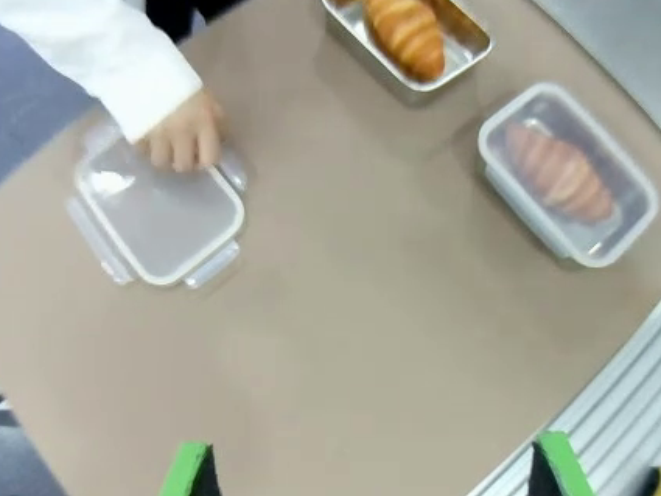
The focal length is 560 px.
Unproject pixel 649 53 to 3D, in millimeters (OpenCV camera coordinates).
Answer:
(427, -276, 654)

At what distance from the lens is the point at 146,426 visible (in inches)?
20.76

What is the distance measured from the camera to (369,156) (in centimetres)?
60.3

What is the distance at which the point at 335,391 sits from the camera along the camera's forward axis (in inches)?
21.18

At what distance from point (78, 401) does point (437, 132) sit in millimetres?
483

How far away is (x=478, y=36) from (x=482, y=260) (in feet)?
0.849

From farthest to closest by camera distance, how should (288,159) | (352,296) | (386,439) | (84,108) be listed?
(84,108) → (288,159) → (352,296) → (386,439)

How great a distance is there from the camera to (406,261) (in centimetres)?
57.3

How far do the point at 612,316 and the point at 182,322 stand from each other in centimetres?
45.7

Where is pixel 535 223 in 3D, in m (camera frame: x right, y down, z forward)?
(0.207, -0.027, 0.545)

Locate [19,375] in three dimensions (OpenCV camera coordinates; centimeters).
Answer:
(-34.0, 13.0, 53.8)

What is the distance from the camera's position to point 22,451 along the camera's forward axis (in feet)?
4.406

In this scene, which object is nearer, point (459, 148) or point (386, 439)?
point (386, 439)

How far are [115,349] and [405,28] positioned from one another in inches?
18.20

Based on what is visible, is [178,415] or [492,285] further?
[492,285]

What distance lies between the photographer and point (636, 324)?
55.8cm

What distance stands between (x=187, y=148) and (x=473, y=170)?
0.302 m

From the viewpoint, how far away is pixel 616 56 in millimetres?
649

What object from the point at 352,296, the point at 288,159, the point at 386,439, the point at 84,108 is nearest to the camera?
the point at 386,439

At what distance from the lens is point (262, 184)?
59.3 centimetres

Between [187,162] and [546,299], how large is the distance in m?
0.391

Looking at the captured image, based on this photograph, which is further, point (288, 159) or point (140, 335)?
point (288, 159)

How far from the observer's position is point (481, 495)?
635 mm
